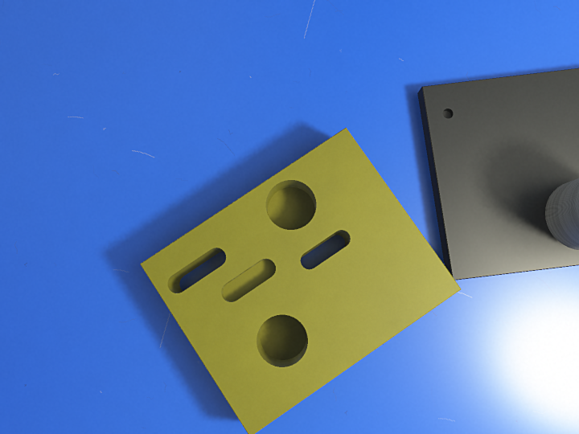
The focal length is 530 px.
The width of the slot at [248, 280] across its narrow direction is 0.013m.
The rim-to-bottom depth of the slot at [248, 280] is 0.009m.
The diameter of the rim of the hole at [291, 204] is 0.034m.
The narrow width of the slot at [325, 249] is 0.012m.
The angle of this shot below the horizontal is 83°.
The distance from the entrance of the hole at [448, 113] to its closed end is 0.005m.
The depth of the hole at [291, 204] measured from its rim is 0.026m.
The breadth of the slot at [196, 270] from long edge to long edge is 0.013m.
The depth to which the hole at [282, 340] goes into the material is 0.033m.
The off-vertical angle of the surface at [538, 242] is 90°.
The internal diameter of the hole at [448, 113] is 0.008m.
